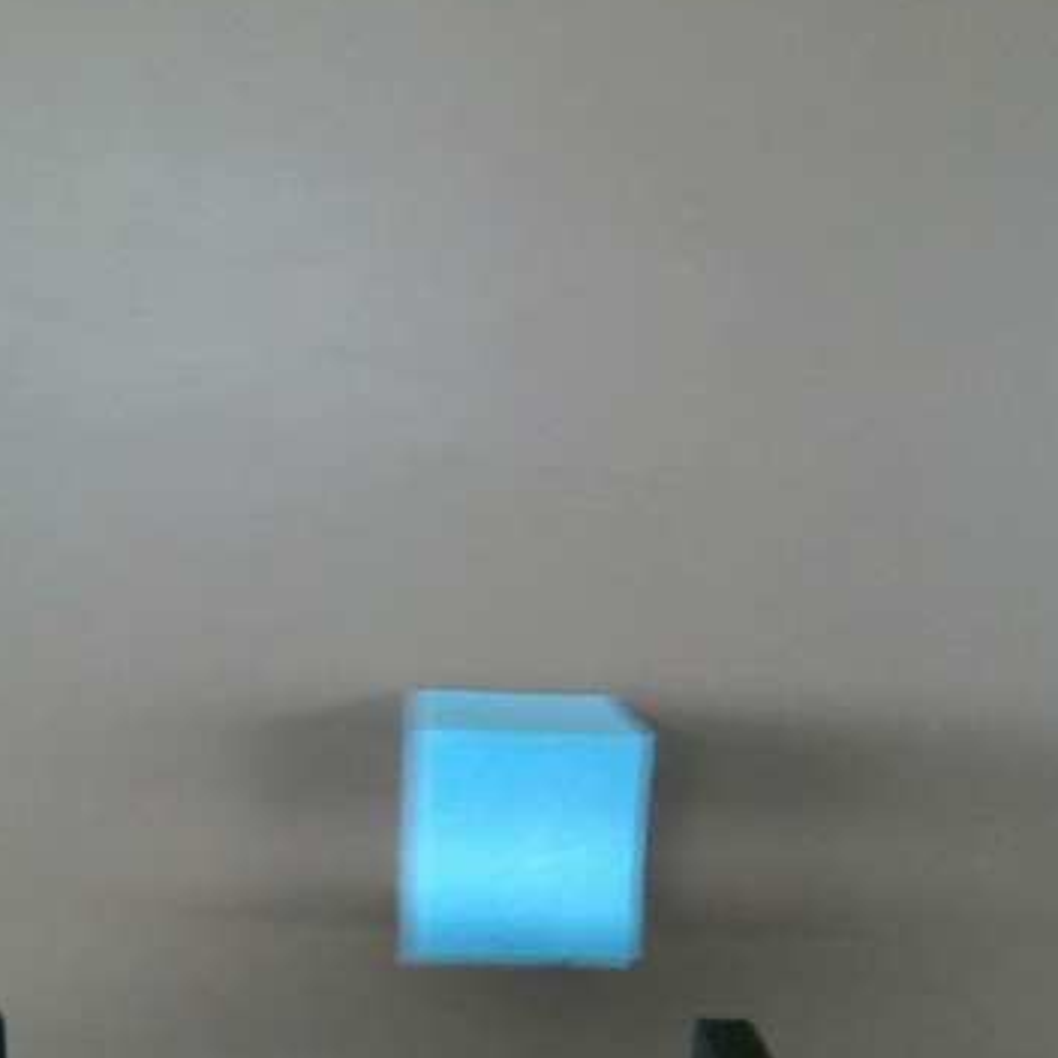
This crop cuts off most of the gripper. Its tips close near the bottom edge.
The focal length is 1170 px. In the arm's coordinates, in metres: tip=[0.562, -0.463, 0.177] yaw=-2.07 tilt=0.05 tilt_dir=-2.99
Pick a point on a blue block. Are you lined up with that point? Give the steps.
Blue block: at (524, 828)
Spot straight below the gripper: (376, 725)
Offset right in the picture: about 0.037 m
Offset up in the picture: about -0.009 m
Picture right, in the arm's axes = (cos(yaw), sin(yaw)) = (cos(-2.07), sin(-2.07)) = (-0.479, -0.878)
Picture up, in the arm's axes = (-sin(yaw), cos(yaw)) = (0.878, -0.479)
Move = offset right * picture right + offset up * picture up = 0.037 * (-0.479, -0.878) + (-0.009) * (0.878, -0.479) = (-0.026, -0.028) m
Goal = tip + move = (0.562, -0.463) + (-0.026, -0.028) = (0.536, -0.491) m
Distance to move = sqrt((-0.026)^2 + (-0.028)^2) = 0.038 m
Lined up (within 0.02 m)? 0.038 >= 0.02, so no
